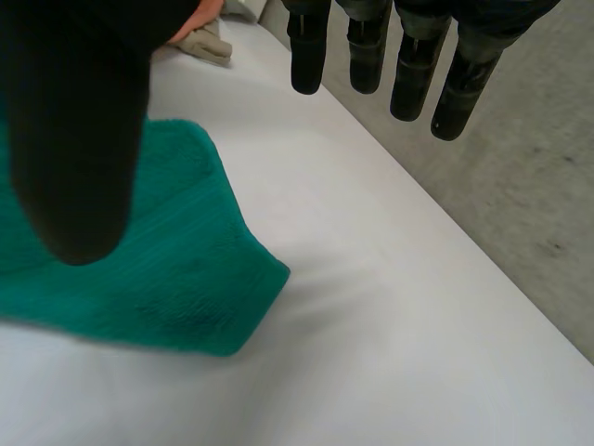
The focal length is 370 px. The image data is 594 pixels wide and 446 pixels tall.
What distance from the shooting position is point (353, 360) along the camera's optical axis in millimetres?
265

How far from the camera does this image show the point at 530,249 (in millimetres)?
521

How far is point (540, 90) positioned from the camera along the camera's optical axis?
19.63 inches

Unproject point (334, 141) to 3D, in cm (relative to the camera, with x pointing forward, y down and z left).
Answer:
(55.6, -11.9, -6.2)

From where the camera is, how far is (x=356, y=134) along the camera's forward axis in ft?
2.120

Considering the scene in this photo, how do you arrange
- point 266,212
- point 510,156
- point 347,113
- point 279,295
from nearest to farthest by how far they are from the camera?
1. point 279,295
2. point 266,212
3. point 510,156
4. point 347,113

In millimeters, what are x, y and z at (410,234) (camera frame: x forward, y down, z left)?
(463, 18, -148)

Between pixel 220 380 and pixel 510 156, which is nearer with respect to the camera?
pixel 220 380

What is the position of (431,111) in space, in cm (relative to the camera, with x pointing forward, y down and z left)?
(60.8, -18.0, -22.9)

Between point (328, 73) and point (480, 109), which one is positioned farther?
point (328, 73)

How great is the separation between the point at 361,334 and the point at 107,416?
18.4 centimetres

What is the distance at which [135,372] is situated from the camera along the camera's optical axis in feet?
0.614

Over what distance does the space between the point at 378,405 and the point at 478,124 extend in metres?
0.472

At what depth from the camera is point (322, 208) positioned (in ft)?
1.289

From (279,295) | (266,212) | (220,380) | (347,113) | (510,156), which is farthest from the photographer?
(347,113)

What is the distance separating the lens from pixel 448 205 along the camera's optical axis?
59.9 centimetres

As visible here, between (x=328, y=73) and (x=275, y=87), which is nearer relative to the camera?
(x=275, y=87)

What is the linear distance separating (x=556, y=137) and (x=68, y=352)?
58.8 centimetres

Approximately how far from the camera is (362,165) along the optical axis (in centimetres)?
54.3

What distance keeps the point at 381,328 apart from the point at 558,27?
1.564 ft

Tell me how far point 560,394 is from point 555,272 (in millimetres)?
184

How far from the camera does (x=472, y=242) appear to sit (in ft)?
1.851

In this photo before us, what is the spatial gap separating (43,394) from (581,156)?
0.600 metres
